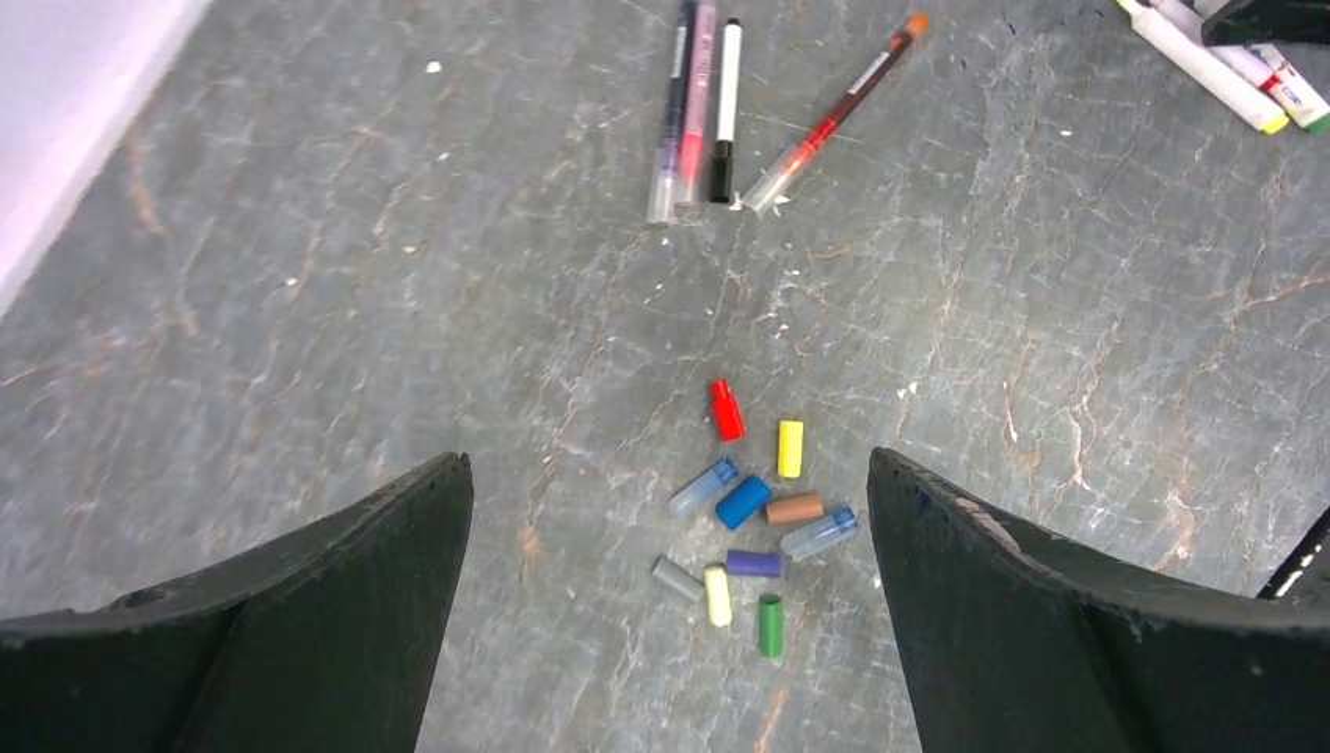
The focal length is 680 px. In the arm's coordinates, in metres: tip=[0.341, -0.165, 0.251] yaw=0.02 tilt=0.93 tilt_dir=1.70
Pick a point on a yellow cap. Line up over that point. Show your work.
Yellow cap: pixel (791, 427)
Where the gripper would land: (729, 427)
Gap right in the picture ≈ 0.034 m
Gap up in the picture ≈ 0.000 m
Picture right, in the arm's axes = (cos(yaw), sin(yaw)) = (cos(0.02), sin(0.02)) = (1.000, 0.020)
Picture up, in the arm's axes = (-sin(yaw), cos(yaw)) = (-0.020, 1.000)
Move = gap right × picture right + gap up × picture up = 0.034 × (1.000, 0.020) + 0.000 × (-0.020, 1.000) = (0.034, 0.001) m
Goal = tip + move = (0.341, -0.165) + (0.034, 0.001) = (0.375, -0.164) m
Distance to move = √(0.034² + 0.001²) = 0.034 m
Lined up already (within 0.02 m)? 0.034 ≥ 0.02, so no
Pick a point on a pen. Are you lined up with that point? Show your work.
Pen: pixel (791, 163)
Where the gripper would land: (729, 427)
Gap right in the picture ≈ 0.036 m
Gap up in the picture ≈ 0.147 m
Picture right, in the arm's axes = (cos(yaw), sin(yaw)) = (cos(0.02), sin(0.02)) = (1.000, 0.020)
Picture up, in the arm's axes = (-sin(yaw), cos(yaw)) = (-0.020, 1.000)
Move = gap right × picture right + gap up × picture up = 0.036 × (1.000, 0.020) + 0.147 × (-0.020, 1.000) = (0.033, 0.148) m
Goal = tip + move = (0.341, -0.165) + (0.033, 0.148) = (0.374, -0.017) m
Distance to move = √(0.033² + 0.148²) = 0.152 m
Lined up (within 0.02 m)? 0.152 ≥ 0.02, so no
